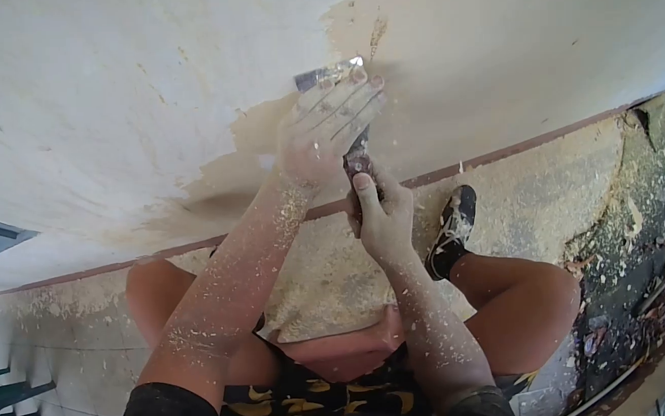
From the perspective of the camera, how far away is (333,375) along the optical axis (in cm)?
55.3

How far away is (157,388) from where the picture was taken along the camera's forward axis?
201 mm

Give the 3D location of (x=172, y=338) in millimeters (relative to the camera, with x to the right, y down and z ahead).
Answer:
(-149, 129, 253)

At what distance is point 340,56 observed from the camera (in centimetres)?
24.4

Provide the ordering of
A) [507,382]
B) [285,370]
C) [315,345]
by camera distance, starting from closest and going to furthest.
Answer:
[507,382] → [285,370] → [315,345]

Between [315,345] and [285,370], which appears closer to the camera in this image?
[285,370]

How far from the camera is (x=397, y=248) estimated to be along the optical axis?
0.318m

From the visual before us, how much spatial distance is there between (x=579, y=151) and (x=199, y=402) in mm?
1160

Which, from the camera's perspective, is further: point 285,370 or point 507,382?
point 285,370

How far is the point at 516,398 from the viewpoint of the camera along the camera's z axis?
27.16 inches

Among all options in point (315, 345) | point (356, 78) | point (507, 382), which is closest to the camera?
point (356, 78)

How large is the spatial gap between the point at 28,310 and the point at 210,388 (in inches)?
59.77

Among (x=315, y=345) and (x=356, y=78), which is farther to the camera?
(x=315, y=345)

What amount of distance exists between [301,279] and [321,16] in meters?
0.716

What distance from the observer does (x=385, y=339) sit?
57.1cm

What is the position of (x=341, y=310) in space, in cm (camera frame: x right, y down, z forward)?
(2.8, 27.2, 79.6)

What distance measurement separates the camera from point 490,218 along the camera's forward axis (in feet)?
2.597

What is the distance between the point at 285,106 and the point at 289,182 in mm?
78

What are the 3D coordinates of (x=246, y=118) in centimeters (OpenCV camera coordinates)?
(-8.6, -9.0, 29.8)

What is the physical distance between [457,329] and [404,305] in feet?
0.241

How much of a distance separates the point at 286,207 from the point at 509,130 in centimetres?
53.9

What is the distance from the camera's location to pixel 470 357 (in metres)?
0.315

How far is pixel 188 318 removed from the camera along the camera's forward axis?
0.266 m
